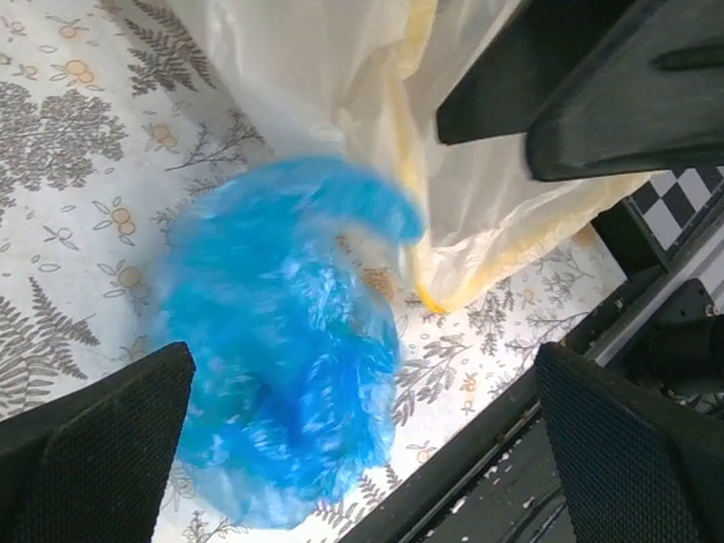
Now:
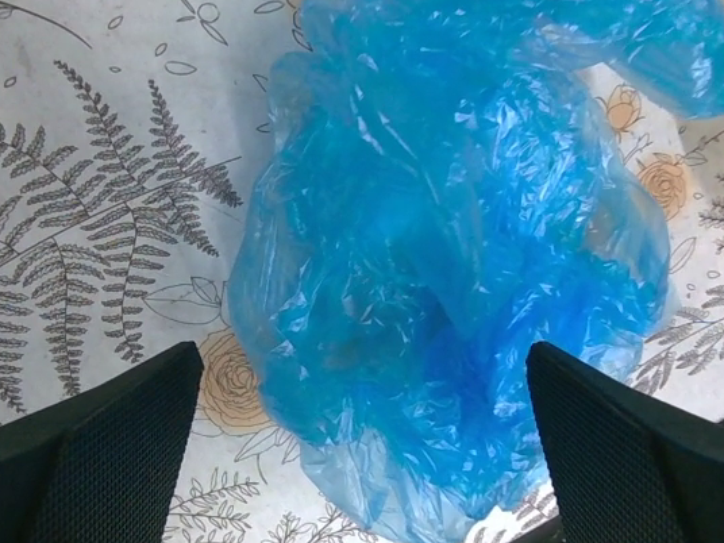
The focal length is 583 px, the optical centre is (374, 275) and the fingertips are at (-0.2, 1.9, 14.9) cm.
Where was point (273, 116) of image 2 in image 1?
[116, 287]
